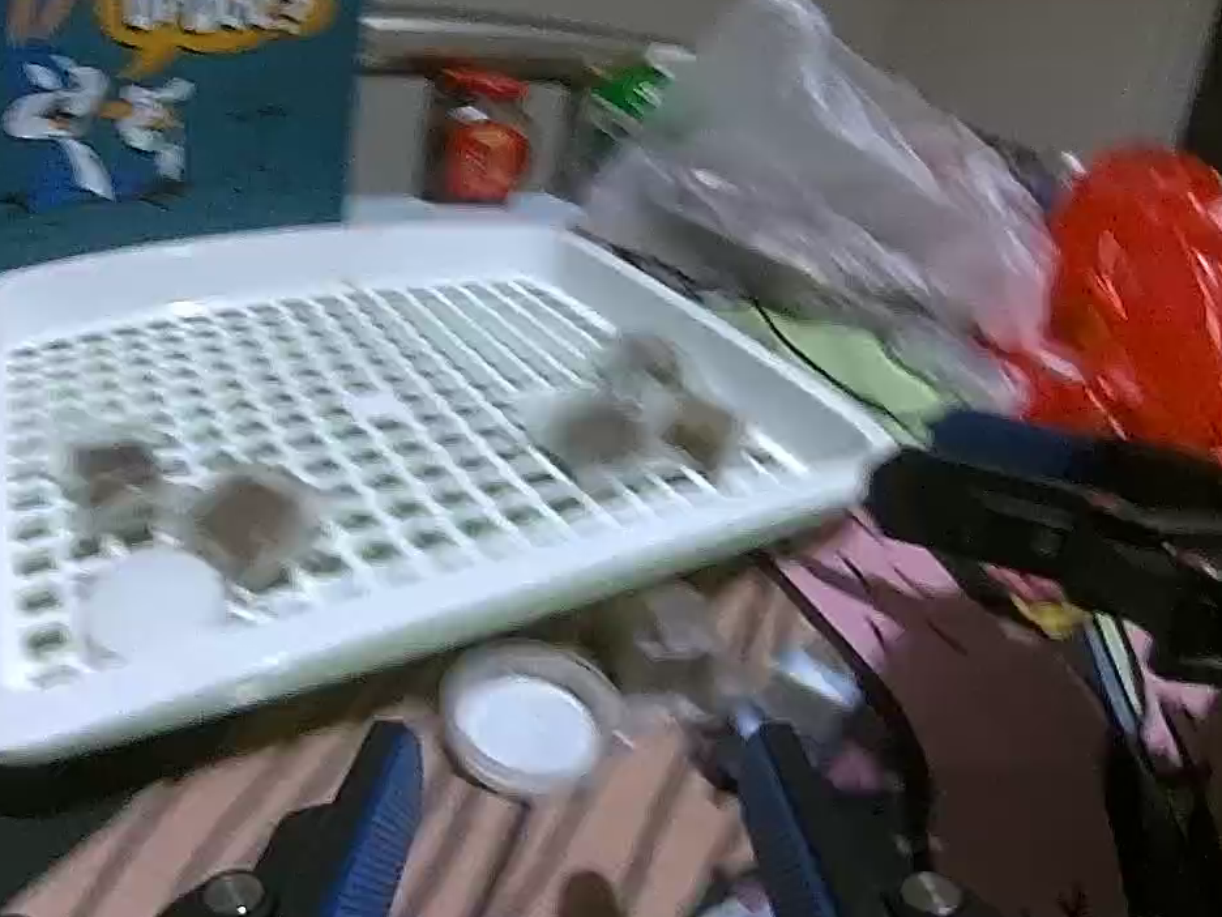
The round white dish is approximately 1.6 in in width.
